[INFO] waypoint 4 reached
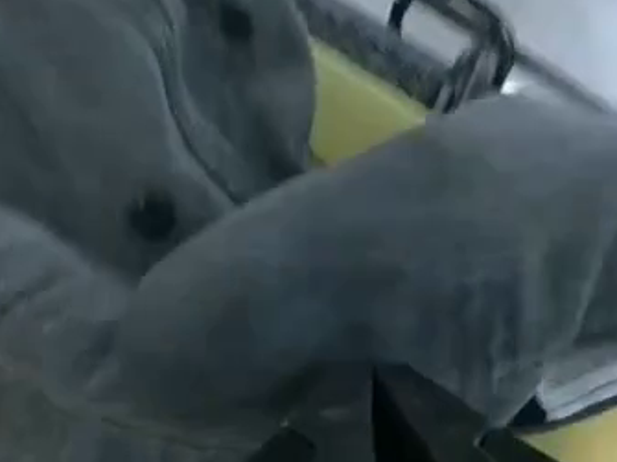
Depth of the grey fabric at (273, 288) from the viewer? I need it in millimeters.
109 mm.
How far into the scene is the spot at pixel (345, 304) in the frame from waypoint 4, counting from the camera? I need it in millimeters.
108 mm.
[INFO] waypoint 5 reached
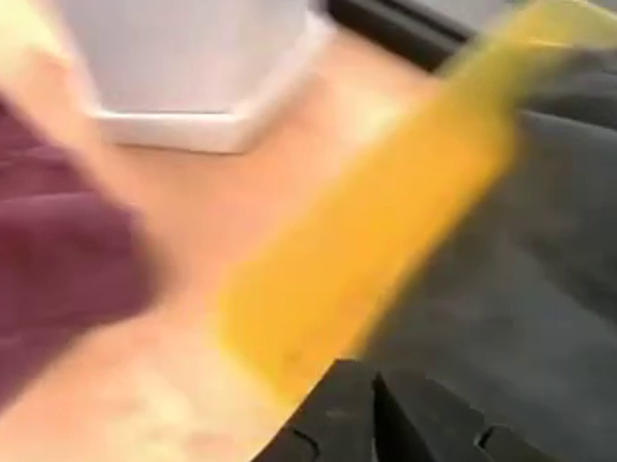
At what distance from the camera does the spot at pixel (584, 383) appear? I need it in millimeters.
187 mm.
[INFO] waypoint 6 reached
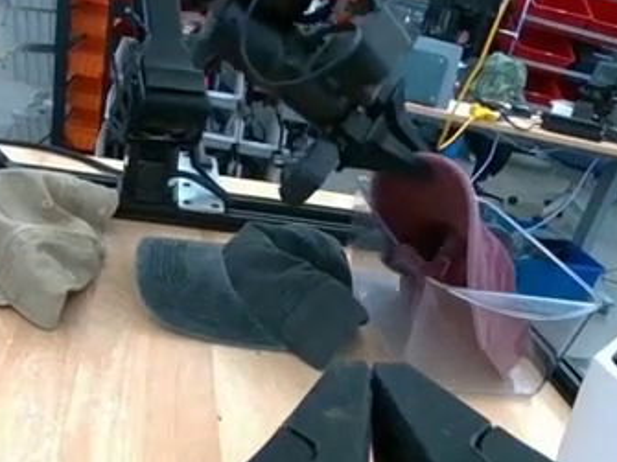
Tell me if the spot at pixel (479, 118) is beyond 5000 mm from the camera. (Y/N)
N.
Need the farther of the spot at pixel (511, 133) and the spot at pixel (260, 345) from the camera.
The spot at pixel (511, 133).
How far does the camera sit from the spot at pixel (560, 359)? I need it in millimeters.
505 mm.
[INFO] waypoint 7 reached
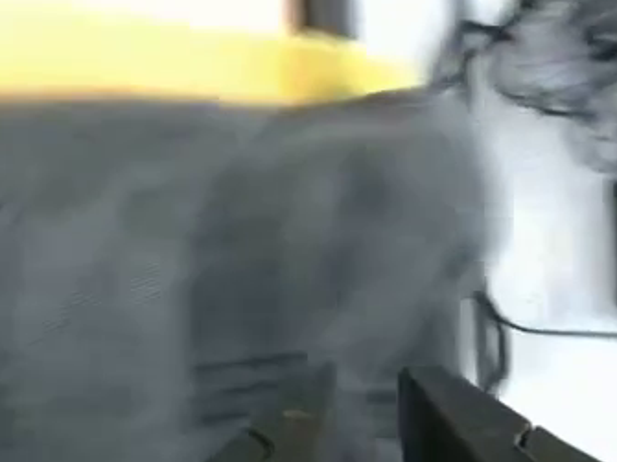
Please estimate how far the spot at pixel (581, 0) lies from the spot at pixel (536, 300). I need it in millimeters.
814 mm.
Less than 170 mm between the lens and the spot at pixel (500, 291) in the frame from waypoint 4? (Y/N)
Y.
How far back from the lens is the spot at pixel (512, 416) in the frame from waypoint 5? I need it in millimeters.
184 mm.
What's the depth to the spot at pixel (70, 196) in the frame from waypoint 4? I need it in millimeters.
143 mm.
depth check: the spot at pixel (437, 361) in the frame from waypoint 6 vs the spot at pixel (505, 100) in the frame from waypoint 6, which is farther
The spot at pixel (505, 100) in the frame from waypoint 6.
